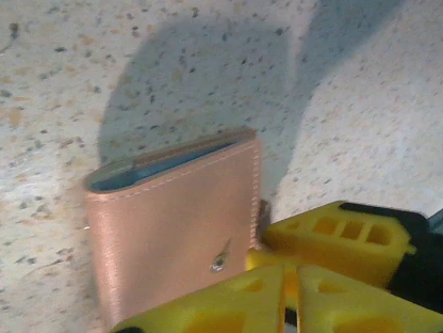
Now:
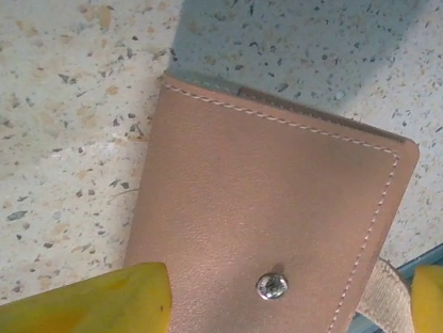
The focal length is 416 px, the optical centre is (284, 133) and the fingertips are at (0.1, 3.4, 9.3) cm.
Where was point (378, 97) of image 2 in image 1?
[269, 160]
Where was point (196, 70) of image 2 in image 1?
[103, 154]
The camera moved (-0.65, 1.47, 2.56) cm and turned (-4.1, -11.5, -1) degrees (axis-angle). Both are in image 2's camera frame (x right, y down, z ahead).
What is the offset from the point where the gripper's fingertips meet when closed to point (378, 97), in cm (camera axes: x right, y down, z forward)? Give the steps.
Match in image 1: (269, 160)
Lens distortion: small
With the camera's turn undone = (269, 160) rotated by (4.1, 11.5, 1) degrees = (353, 131)
Disparity in y = 131 - 97 = 34 px
Pixels from centre = 131 - 133 = -2 px
Depth = (focal length · move down - pixels from centre · move ahead) / disparity = (416 · 1.47 - (-2) · 2.56) / 34 = (611.52 - (-5.12)) / 34 = 616.64 / 34 = 18.1 cm
Right of the camera = (x - centre x) · depth / focal length = (378 - 284) · 18.1 / 416 = 4.1 cm
Down from the camera = (y - centre y) · depth / focal length = (97 - 133) · 18.1 / 416 = -1.6 cm
From the fingertips = (right, down, depth) - fingertips = (4.1, -1.6, 18.1) - (0.1, 3.4, 9.3) = (4.0, -5.0, 8.8) cm
Between the fingers? no
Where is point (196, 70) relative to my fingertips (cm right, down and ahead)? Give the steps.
Match in image 1: (103, 154)
Lens distortion: small
With the camera's turn undone = (103, 154) rotated by (4.1, 11.5, 1) degrees = (196, 121)
Disparity in y = 121 - 70 = 51 px
Pixels from centre = 121 - 133 = -12 px
Depth = (focal length · move down - pixels from centre · move ahead) / disparity = (416 · 1.47 - (-12) · 2.56) / 51 = (611.52 - (-30.72)) / 51 = 642.24 / 51 = 12.6 cm
Right of the camera = (x - centre x) · depth / focal length = (196 - 284) · 12.6 / 416 = -2.7 cm
Down from the camera = (y - centre y) · depth / focal length = (70 - 133) · 12.6 / 416 = -1.9 cm
From the fingertips = (right, down, depth) - fingertips = (-2.7, -1.9, 12.6) - (0.1, 3.4, 9.3) = (-2.8, -5.3, 3.3) cm
Between the fingers? no
